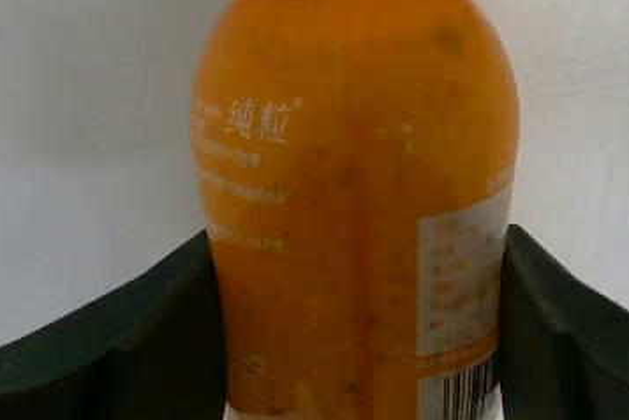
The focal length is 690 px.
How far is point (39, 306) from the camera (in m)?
0.197
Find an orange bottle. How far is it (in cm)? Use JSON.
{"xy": [355, 101], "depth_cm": 9.9}
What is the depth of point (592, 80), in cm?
17.4
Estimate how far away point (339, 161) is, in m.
0.101
